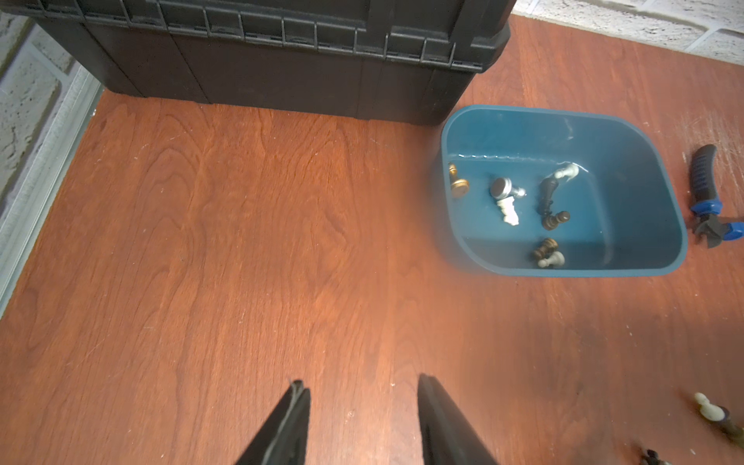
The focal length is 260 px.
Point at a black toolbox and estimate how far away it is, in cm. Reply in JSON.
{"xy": [360, 59], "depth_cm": 23.5}
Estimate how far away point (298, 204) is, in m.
0.285
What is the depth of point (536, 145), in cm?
32.0
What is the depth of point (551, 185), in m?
0.316
